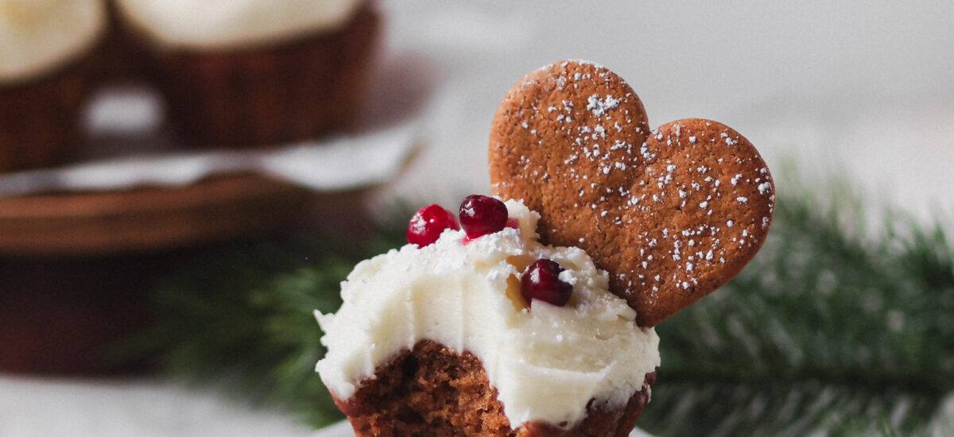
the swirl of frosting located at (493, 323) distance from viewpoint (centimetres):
26.3
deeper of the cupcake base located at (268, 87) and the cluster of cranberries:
cupcake base
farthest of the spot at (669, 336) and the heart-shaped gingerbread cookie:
spot at (669, 336)
